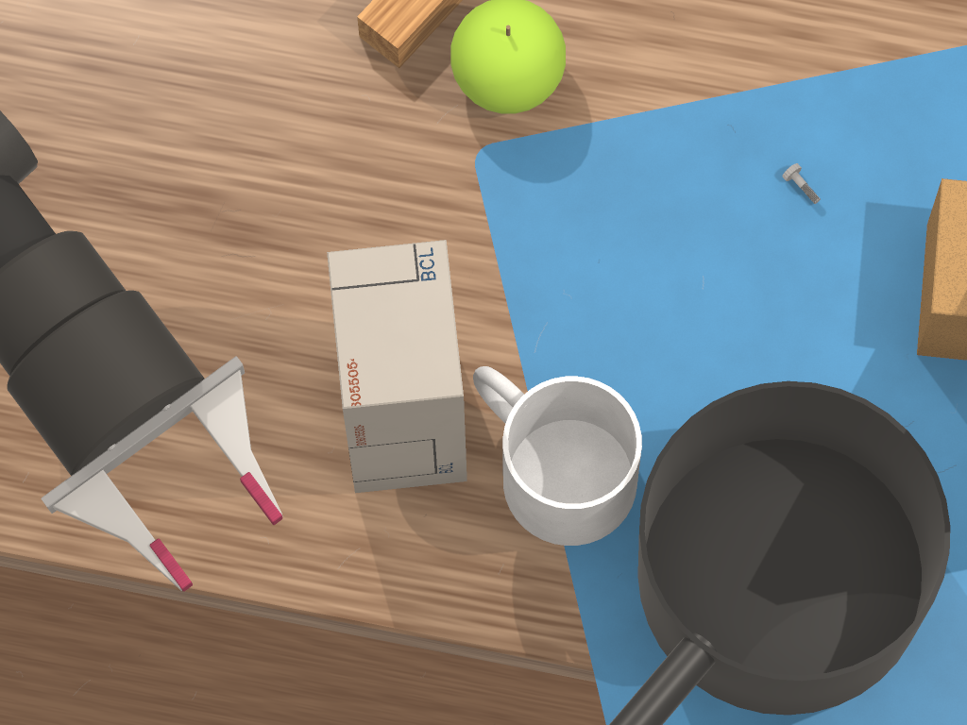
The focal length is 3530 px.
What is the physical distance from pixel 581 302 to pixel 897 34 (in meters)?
0.26

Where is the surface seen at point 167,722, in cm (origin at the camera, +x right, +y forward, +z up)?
(-24.1, 269.7, -27.5)

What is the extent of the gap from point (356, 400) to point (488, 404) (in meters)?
0.16

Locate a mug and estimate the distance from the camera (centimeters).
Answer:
[566,455], 203.7 centimeters

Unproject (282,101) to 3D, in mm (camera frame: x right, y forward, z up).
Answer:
(-120, 2113, 156)

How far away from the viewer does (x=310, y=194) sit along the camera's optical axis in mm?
2094

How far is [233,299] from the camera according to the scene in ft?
6.80

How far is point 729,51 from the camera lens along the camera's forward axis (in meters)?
2.12

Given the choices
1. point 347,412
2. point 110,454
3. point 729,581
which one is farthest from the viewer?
point 729,581

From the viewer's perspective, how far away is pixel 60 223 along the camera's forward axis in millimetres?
2089

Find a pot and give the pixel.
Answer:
(786, 551)

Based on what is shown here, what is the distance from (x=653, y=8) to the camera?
6.989 ft

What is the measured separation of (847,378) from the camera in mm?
2055

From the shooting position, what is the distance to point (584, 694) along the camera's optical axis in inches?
106.36

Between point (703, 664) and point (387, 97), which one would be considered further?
point (387, 97)

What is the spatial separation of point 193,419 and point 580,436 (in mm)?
225

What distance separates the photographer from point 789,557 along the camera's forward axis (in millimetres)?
2017

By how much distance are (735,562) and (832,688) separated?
0.374 ft

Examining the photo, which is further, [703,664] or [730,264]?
[730,264]
